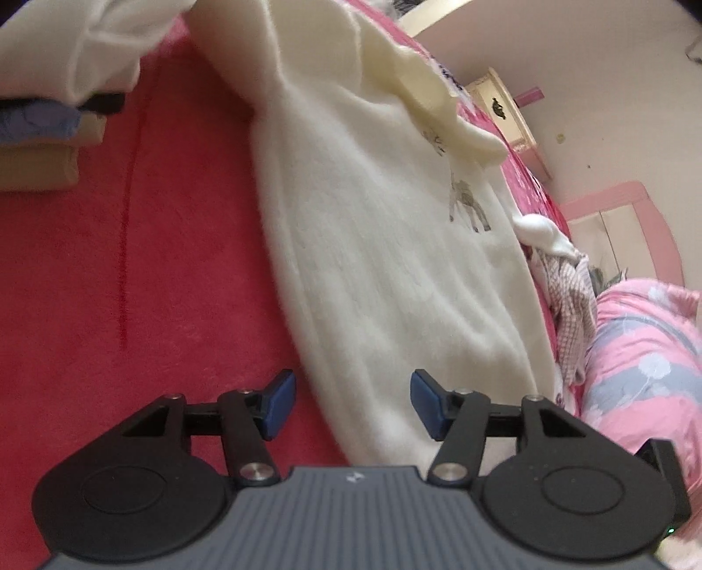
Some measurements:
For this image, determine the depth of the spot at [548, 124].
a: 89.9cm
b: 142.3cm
b
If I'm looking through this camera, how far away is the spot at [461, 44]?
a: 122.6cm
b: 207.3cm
a
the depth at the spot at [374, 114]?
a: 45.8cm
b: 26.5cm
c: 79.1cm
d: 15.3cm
b
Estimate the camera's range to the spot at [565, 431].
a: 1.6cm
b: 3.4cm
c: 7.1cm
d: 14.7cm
c
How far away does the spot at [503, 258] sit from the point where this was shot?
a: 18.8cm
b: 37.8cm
b
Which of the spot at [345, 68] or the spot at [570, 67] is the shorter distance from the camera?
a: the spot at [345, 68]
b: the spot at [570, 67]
a
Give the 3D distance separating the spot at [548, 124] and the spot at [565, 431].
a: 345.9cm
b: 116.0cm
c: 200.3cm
c
